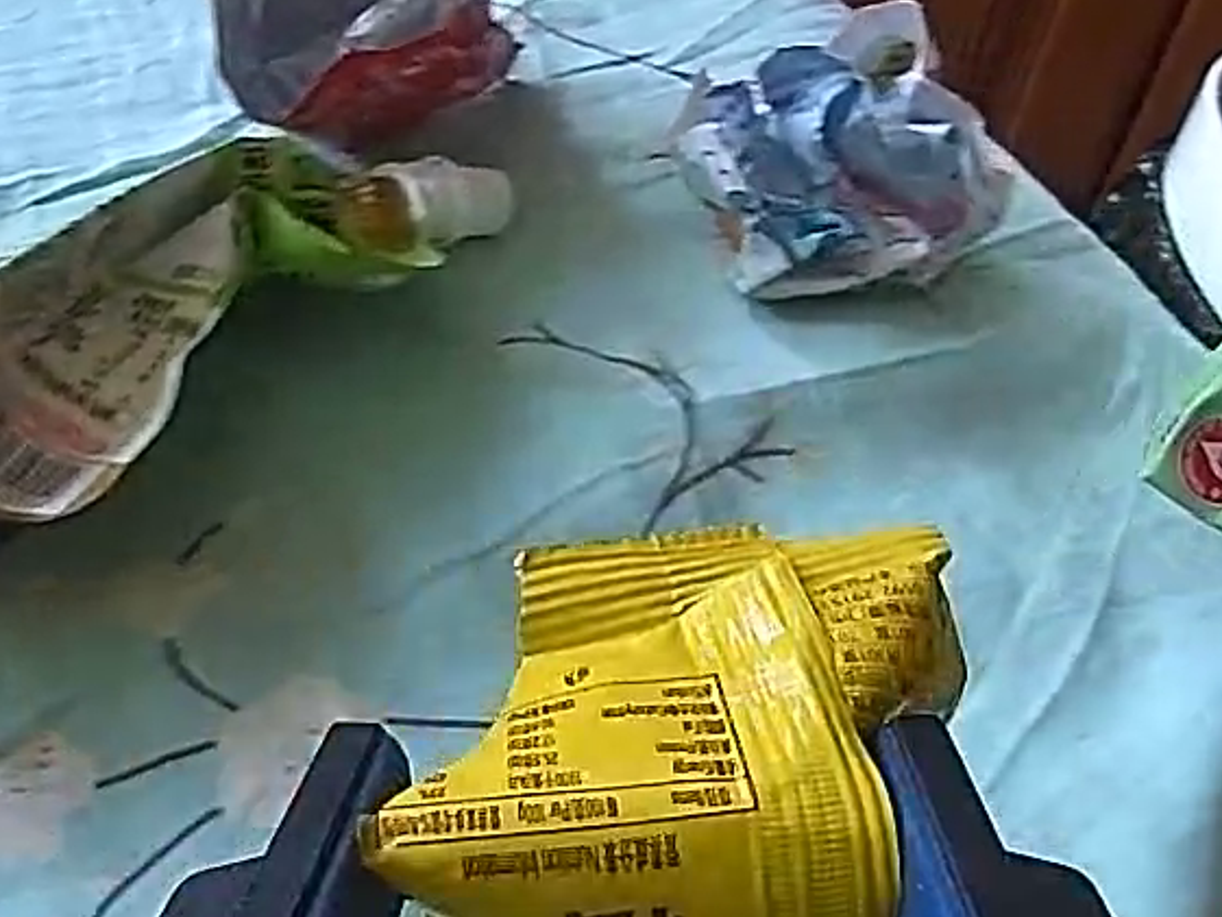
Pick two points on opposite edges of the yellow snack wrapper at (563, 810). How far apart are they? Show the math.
True size: about 4.2 cm
Edges: (377, 813), (889, 807)
Size in pixels = sqrt((889 - 377)^2 + (813 - 807)^2) = 512 px
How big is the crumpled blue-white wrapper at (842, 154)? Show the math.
True size: about 5.6 cm
Edges: (790, 44), (905, 286)
Size in pixels = sqrt((905 - 790)^2 + (286 - 44)^2) = 268 px
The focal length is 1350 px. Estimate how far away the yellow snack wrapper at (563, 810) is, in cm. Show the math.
Depth = focal length * true size / size in pixels = 1350 * 4.2 / 512 = 11.1 cm
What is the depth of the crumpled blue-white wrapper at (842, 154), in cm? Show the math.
Depth = focal length * true size / size in pixels = 1350 * 5.6 / 268 = 28.2 cm
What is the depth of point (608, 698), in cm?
12.0
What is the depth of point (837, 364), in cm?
27.0
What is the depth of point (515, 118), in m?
0.316
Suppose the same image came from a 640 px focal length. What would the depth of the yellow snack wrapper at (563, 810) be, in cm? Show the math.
Depth = focal length * true size / size in pixels = 640 * 4.2 / 512 = 5.2 cm
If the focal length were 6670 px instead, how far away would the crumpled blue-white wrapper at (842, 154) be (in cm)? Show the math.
Depth = focal length * true size / size in pixels = 6670 * 5.6 / 268 = 139.4 cm
